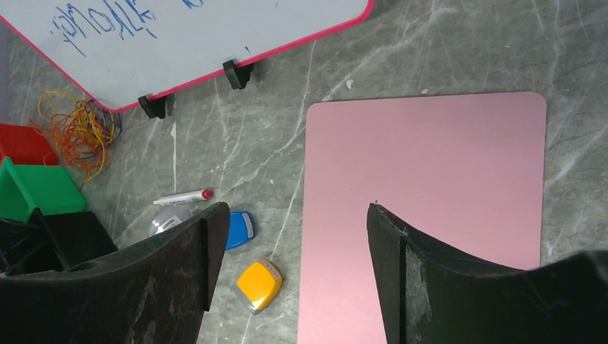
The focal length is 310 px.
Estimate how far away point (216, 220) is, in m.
0.127
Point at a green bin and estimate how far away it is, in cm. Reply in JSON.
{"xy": [36, 185], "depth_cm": 48.3}
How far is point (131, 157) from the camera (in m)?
0.480
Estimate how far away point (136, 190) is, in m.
0.473
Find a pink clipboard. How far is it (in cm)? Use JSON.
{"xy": [437, 157], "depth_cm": 28.7}
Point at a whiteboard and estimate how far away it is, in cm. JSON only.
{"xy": [133, 48], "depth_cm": 36.2}
